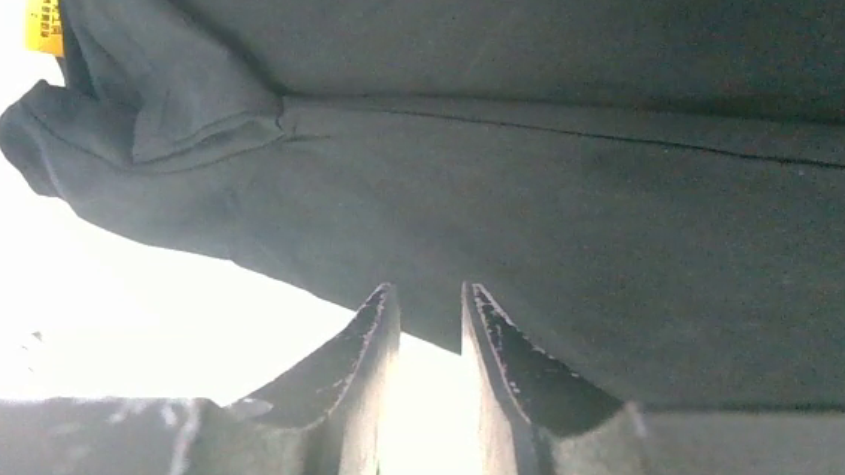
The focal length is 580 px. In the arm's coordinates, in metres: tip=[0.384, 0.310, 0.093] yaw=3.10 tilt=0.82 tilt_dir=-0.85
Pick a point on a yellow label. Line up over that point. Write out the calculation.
Yellow label: at (44, 27)
Where the gripper would land: (551, 224)
Gap right in the image ≈ -0.334 m
Gap up in the image ≈ 0.068 m
Image right, in the arm's axes = (cos(yaw), sin(yaw)) = (cos(3.10), sin(3.10)) = (-0.999, 0.042)
Image up, in the arm's axes = (-sin(yaw), cos(yaw)) = (-0.042, -0.999)
Move = gap right × image right + gap up × image up = -0.334 × (-0.999, 0.042) + 0.068 × (-0.042, -0.999) = (0.331, -0.082) m
Goal = tip + move = (0.384, 0.310) + (0.331, -0.082) = (0.715, 0.228) m
Distance to move = √(0.331² + (-0.082)²) = 0.341 m
Lined up already (within 0.02 m)? 0.341 ≥ 0.02, so no
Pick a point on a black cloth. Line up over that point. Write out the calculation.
Black cloth: at (602, 91)
Where the gripper would land: (551, 224)
Gap right in the image ≈ 0.013 m
Gap up in the image ≈ 0.046 m
Image right, in the arm's axes = (cos(yaw), sin(yaw)) = (cos(3.10), sin(3.10)) = (-0.999, 0.042)
Image up, in the arm's axes = (-sin(yaw), cos(yaw)) = (-0.042, -0.999)
Move = gap right × image right + gap up × image up = 0.013 × (-0.999, 0.042) + 0.046 × (-0.042, -0.999) = (-0.015, -0.045) m
Goal = tip + move = (0.384, 0.310) + (-0.015, -0.045) = (0.369, 0.265) m
Distance to move = √((-0.015)² + (-0.045)²) = 0.047 m
Lined up already (within 0.02 m)? 0.047 ≥ 0.02, so no
